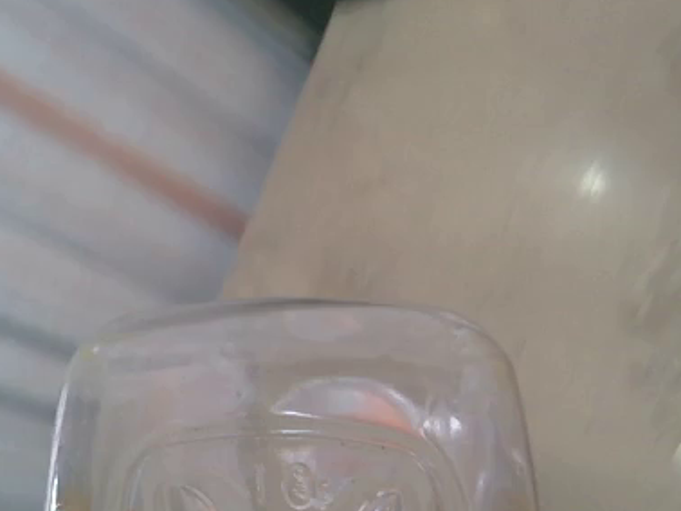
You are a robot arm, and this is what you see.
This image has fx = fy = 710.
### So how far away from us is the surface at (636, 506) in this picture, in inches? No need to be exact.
17 in

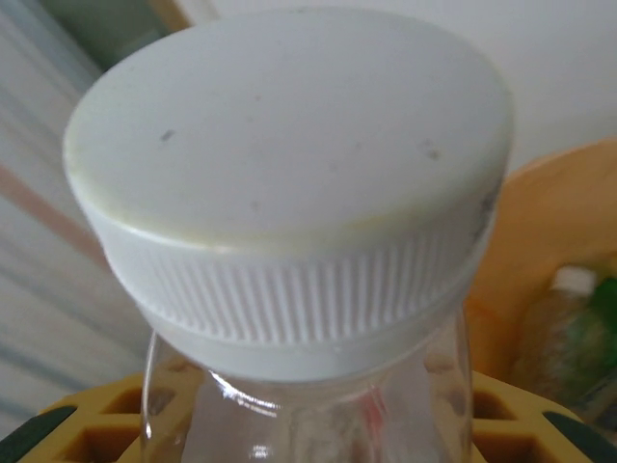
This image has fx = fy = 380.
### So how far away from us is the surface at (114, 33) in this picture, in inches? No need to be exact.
29 in

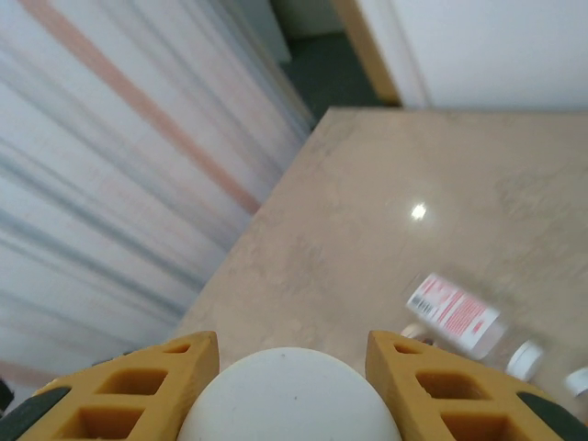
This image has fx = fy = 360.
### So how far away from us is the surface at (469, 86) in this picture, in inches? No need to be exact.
25 in

